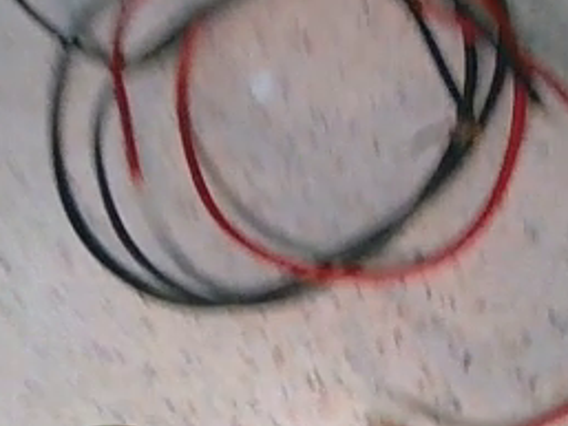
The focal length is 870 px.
From this vantage point, how far off is the point at x=219, y=257?
[A] 179 millimeters [B] 265 millimeters [C] 393 millimeters
Answer: [B] 265 millimeters
Going by depth from the camera, is the point at x=113, y=277 the nearer one relative to the point at x=555, y=310?
[A] Yes [B] No
Answer: [B] No
Would you say the point at x=272, y=219 or the point at x=58, y=40 is farther from the camera?
[A] the point at x=58, y=40 [B] the point at x=272, y=219
Answer: [A] the point at x=58, y=40
How far is the point at x=303, y=9 away from the point at x=113, y=277?
[A] 105 millimeters [B] 168 millimeters [C] 268 millimeters
Answer: [A] 105 millimeters
Give the depth of the point at x=303, y=9 relative to the camera.
[A] 120 millimeters [B] 255 millimeters
Answer: [B] 255 millimeters
